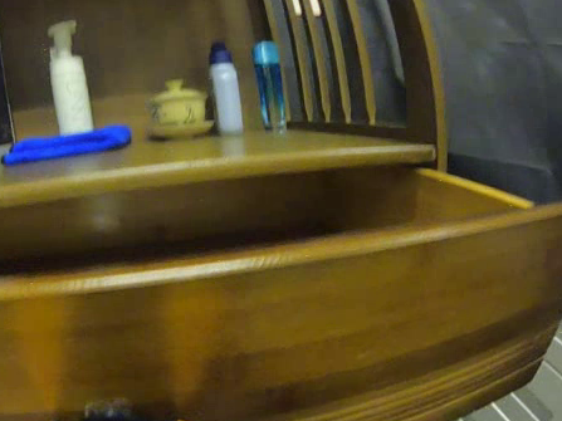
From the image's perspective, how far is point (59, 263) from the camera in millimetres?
385

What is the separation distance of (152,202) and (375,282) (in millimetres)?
332

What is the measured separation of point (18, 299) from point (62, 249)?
33.2cm

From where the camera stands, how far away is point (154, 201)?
43.2 centimetres

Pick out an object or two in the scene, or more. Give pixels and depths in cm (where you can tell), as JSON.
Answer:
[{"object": "blue cloth", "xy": [68, 146], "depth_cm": 41.0}, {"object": "clear blue bottle", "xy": [268, 84]}, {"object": "small lidded pot", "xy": [180, 109], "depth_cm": 48.4}, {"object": "drawer", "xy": [128, 339], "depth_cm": 12.2}, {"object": "countertop", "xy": [180, 161], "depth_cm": 27.7}, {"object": "white pump bottle", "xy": [68, 82], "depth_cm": 43.5}]

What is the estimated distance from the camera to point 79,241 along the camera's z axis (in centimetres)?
40.6

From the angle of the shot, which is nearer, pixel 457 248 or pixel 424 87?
pixel 457 248

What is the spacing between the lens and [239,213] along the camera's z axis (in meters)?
0.466

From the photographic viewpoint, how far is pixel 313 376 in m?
0.155

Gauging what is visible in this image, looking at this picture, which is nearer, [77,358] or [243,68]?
[77,358]

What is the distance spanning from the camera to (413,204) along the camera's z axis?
33.8 cm

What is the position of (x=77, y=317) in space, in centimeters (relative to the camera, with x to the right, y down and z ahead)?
(-6.3, 3.9, 11.4)

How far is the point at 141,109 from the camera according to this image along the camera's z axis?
581 mm

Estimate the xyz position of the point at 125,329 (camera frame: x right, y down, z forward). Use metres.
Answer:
(-0.049, 0.044, 0.121)

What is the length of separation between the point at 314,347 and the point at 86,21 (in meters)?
0.609

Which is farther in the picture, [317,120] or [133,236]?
[317,120]

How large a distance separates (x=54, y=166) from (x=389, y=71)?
1.229ft

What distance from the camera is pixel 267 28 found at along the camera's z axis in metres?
0.610
